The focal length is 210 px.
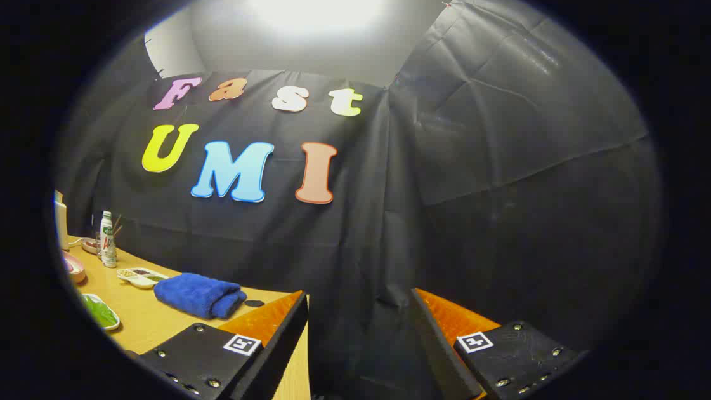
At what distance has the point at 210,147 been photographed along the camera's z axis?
0.511m

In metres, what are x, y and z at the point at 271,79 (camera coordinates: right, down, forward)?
(-0.314, -0.522, 0.607)

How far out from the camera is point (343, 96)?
658 millimetres

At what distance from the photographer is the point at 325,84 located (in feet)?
2.117

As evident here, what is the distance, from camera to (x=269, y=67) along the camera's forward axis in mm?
585

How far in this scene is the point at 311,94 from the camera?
635mm

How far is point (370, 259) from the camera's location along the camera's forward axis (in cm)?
56.8

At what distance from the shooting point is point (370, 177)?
625 millimetres

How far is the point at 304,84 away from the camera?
0.630 meters

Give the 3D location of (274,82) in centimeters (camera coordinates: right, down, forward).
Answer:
(-29.9, -50.4, 60.9)

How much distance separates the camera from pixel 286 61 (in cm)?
60.5
